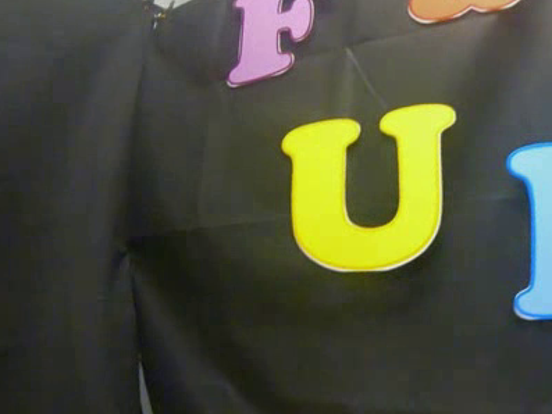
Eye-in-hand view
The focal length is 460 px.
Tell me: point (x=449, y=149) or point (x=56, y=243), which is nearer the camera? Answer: point (x=449, y=149)
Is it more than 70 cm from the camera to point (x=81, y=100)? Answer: yes
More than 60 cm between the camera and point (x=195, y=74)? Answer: yes
